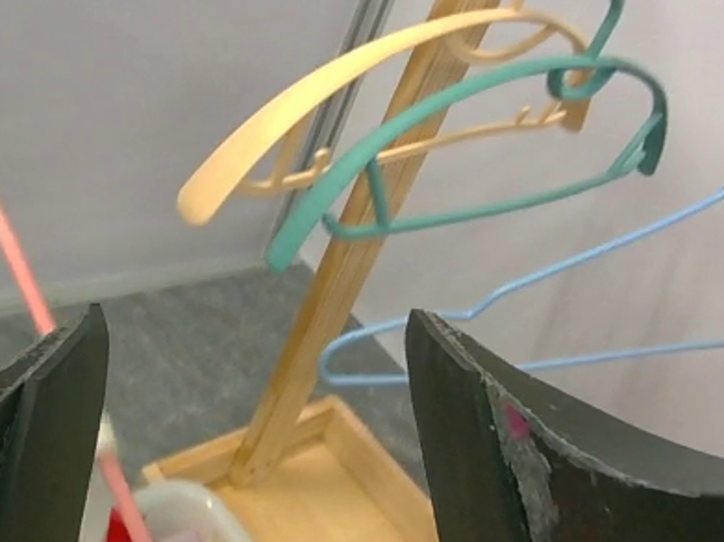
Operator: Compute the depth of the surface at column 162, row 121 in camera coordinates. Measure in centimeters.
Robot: Close to 82.1cm.
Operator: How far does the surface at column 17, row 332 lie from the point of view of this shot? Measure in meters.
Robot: About 0.743m from the camera.
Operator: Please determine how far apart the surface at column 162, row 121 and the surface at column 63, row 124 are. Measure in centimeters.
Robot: 12.0cm or so.
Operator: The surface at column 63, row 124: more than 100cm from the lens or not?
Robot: no
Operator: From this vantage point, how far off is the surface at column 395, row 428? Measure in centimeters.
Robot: 85.1cm, roughly.
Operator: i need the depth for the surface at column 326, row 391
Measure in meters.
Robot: 0.858m or so.
